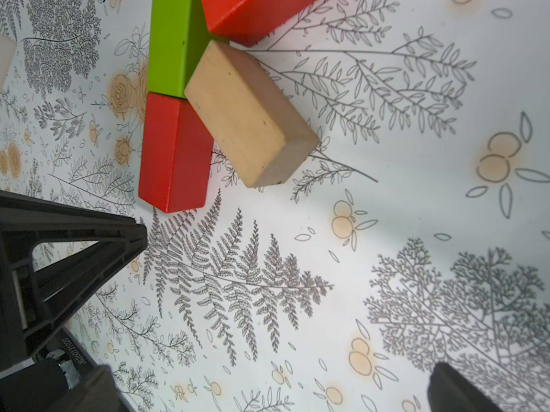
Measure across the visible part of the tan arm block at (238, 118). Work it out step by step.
Real size ≈ 3.8 cm
Edges: (213, 138), (278, 87)
Size in the image = √((278 − 213)² + (138 − 87)²) = 83 px
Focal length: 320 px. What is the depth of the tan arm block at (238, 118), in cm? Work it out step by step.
Depth = focal length × real size / size in the image = 320 × 3.8 / 83 = 14.7 cm
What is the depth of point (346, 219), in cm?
14.7
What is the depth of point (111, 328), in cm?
28.5
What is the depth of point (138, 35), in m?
0.221
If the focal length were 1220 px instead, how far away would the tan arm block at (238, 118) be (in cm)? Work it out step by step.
Depth = focal length × real size / size in the image = 1220 × 3.8 / 83 = 55.9 cm
